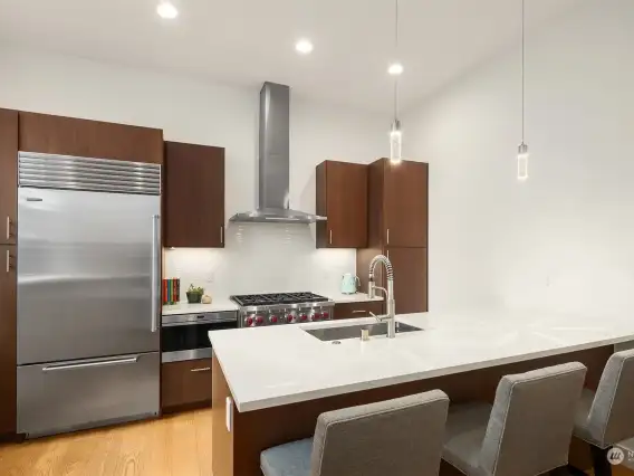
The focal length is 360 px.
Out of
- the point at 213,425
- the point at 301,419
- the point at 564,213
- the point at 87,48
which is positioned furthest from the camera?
the point at 87,48

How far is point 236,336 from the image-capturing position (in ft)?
6.45

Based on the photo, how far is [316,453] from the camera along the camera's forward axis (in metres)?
1.05

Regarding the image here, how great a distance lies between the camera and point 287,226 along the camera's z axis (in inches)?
164

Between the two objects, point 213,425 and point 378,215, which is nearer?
point 213,425

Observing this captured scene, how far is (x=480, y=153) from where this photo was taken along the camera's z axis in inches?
134

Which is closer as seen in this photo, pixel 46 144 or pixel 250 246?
pixel 46 144

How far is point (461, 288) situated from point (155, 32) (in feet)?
11.7

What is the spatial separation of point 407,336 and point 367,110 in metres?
3.32

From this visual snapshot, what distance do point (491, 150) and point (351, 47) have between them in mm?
1573

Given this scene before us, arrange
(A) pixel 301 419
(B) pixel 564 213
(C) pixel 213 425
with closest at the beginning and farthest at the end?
(A) pixel 301 419
(C) pixel 213 425
(B) pixel 564 213

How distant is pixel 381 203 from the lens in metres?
3.93

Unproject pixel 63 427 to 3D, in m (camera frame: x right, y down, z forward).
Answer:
(-1.93, 1.44, 2.84)

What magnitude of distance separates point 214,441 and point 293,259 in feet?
7.96

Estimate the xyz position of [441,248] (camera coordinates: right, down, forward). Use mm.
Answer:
(1373, 116, 3909)

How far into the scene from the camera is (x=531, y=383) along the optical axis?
1.29m

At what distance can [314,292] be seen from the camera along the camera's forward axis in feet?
14.0

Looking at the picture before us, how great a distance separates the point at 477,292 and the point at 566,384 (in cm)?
212

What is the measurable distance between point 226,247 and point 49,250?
151cm

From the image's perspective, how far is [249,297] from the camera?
3.74 metres

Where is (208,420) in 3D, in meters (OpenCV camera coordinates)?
(-0.91, 1.54, 3.09)

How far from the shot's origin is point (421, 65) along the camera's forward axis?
342cm
